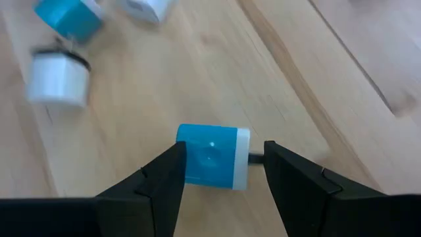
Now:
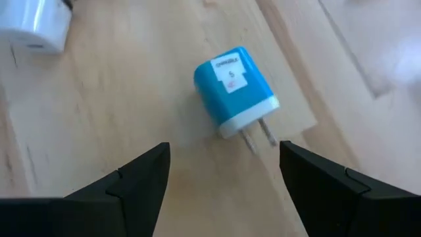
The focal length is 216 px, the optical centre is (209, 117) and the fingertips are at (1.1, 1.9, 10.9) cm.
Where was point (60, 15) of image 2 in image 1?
[79, 76]
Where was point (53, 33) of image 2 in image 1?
[75, 95]
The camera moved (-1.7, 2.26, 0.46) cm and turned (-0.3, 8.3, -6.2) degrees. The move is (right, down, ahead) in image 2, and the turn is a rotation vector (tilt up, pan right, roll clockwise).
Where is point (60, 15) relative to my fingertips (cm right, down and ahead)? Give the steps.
Same point in image 1: (79, 76)
Lens distortion: small
With the camera's turn undone = (79, 76) rotated by (0.3, -8.3, 6.2) degrees = (38, 53)
Parallax in y = 53 − 15 = 38 px
Pixels from centre = 53 − 117 = -64 px
Depth = (focal length × move down − pixels from centre × move ahead) ÷ parallax = (216 × 2.26 − (-64) × 0.46) ÷ 38 = (488.16 − (-29.44)) ÷ 38 = 517.6 ÷ 38 = 13.6 cm
Right of the camera = (x − centre x) × depth ÷ focal length = (60 − 209) × 13.6 ÷ 216 = -9.4 cm
Down from the camera = (y − centre y) × depth ÷ focal length = (15 − 117) × 13.6 ÷ 216 = -6.4 cm
Offset = (right, down, depth) − fingertips = (-9.4, -6.4, 13.6) − (1.1, 1.9, 10.9) = (-10.5, -8.3, 2.7) cm
Between the fingers? no
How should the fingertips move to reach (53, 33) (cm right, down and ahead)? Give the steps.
Same point in image 1: (75, 95)
Lens distortion: small
With the camera's turn undone = (75, 95) rotated by (0.3, -8.3, 6.2) degrees = (31, 74)
Parallax in y = 74 − 33 = 41 px
Pixels from centre = 74 − 117 = -43 px
Depth = (focal length × move down − pixels from centre × move ahead) ÷ parallax = (216 × 2.26 − (-43) × 0.46) ÷ 41 = (488.16 − (-19.78)) ÷ 41 = 507.94 ÷ 41 = 12.4 cm
Right of the camera ≈ -9.1 cm
Down from the camera ≈ -4.9 cm
Offset = (right, down, depth) − fingertips = (-9.1, -4.9, 12.4) − (1.1, 1.9, 10.9) = (-10.2, -6.8, 1.5) cm
Between the fingers? no
